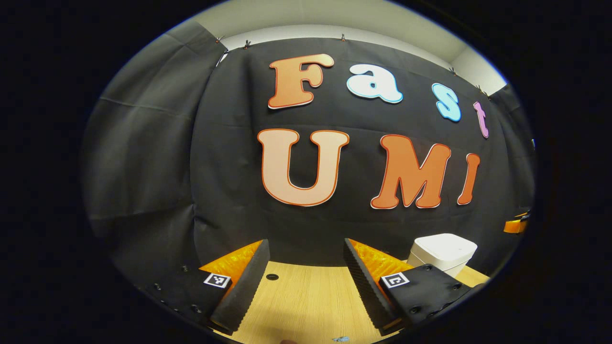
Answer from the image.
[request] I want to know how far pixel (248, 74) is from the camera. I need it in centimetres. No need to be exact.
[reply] Pixel (248, 74) sits about 55 centimetres away.
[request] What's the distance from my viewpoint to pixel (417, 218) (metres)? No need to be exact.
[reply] 0.47 metres.
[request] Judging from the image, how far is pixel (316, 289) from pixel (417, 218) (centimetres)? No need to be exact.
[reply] About 51 centimetres apart.
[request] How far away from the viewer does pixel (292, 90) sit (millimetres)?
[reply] The camera is 536 millimetres from pixel (292, 90).
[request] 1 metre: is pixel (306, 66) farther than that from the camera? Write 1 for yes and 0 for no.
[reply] 0
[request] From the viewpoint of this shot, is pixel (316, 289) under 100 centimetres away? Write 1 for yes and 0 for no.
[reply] 1
